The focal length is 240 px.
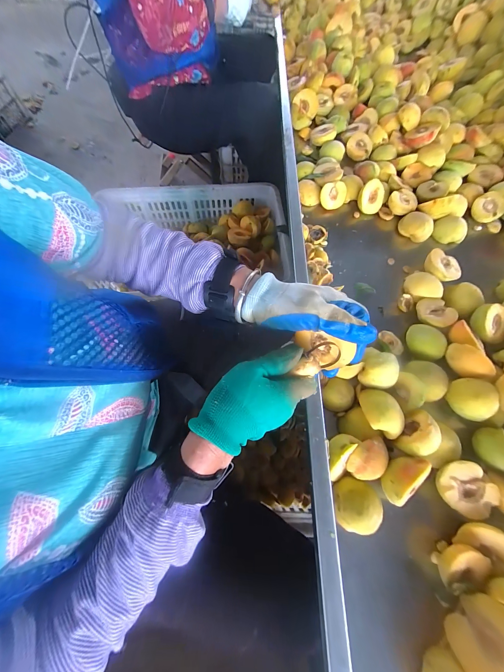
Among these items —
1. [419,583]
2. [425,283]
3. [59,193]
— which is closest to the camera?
[59,193]

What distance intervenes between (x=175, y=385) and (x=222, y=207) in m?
0.62

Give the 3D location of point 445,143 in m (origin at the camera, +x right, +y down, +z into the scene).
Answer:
(0.449, -0.450, 0.556)

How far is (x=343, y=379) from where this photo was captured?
36.6 cm

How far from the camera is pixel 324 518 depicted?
27.8 centimetres

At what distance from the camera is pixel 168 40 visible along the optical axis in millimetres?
554

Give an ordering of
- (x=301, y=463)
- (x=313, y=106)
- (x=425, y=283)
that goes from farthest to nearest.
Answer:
(x=313, y=106)
(x=301, y=463)
(x=425, y=283)

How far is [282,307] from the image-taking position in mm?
228

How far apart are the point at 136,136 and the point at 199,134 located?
267 millimetres

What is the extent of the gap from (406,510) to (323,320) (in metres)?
0.32

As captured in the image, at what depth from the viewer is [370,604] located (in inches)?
11.93

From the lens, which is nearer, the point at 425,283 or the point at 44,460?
the point at 44,460

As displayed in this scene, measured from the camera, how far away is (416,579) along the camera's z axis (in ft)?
1.02

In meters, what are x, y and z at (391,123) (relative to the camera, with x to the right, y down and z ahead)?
(0.342, -0.524, 0.582)

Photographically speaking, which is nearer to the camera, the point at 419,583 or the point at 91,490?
the point at 91,490

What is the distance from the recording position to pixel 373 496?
300 millimetres

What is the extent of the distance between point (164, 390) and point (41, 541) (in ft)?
0.73

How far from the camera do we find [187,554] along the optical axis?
0.21m

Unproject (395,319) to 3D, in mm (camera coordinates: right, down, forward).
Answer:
(262, -32, 446)

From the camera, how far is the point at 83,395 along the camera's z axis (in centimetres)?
19.3

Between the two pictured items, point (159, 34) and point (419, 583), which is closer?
point (419, 583)

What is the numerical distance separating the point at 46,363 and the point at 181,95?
0.91 meters

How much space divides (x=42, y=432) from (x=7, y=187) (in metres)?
0.18
